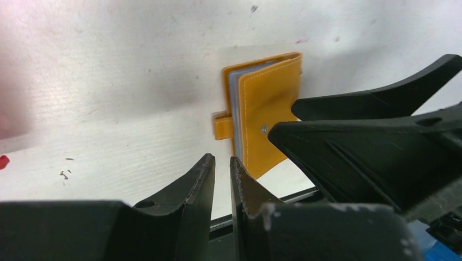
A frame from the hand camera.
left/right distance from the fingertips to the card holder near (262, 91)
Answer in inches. It's 1.2 in to the right.
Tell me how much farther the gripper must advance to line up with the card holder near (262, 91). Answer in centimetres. Still 6.2 cm.
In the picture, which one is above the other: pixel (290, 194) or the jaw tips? The jaw tips appear above pixel (290, 194) in the picture.
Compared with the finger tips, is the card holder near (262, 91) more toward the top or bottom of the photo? The card holder near (262, 91) is nearer the top of the photo than the finger tips.
